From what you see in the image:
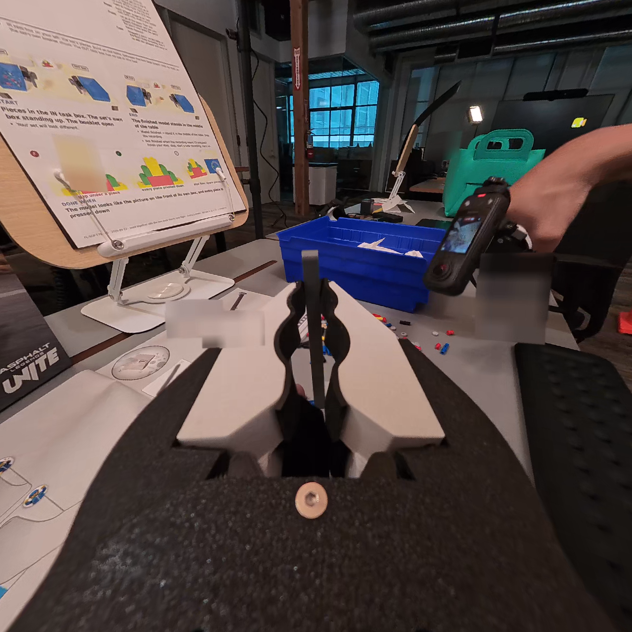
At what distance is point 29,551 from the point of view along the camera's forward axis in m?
0.172

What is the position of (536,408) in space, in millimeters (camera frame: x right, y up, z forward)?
(222, -93, 266)

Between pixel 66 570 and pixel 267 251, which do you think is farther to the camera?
pixel 267 251

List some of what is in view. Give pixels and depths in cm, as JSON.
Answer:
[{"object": "blue bin", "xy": [352, 270], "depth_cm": 46.7}, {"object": "instruction sheet", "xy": [113, 137], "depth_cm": 34.7}, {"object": "grey table", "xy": [479, 369], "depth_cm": 33.6}, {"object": "thin dark grey beam", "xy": [314, 328], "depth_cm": 15.1}]

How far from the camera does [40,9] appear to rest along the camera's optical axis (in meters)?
0.303

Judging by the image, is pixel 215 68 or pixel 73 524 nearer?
pixel 73 524

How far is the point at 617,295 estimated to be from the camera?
207.8 cm

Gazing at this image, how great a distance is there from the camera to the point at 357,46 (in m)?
4.788

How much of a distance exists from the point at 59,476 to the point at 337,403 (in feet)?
0.892

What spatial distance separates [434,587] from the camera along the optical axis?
0.040 metres

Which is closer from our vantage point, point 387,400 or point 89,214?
point 387,400

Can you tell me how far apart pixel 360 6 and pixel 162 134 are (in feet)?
20.809

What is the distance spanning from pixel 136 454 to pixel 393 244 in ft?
2.027

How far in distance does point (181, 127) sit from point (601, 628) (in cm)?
58.0

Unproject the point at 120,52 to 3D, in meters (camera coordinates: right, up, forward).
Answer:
(-0.269, 0.364, 0.366)

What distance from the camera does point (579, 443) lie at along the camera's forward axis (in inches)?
8.94

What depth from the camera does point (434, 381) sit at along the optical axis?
8.0 centimetres

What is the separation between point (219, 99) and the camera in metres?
4.168
